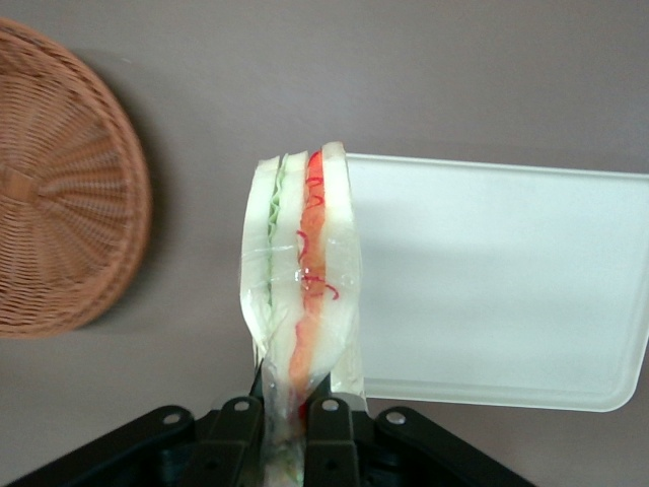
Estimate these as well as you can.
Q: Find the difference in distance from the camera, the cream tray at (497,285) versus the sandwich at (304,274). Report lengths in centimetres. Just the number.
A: 27.6
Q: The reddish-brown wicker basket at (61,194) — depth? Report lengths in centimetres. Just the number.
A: 39.6
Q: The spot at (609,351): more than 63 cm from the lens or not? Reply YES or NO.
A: NO
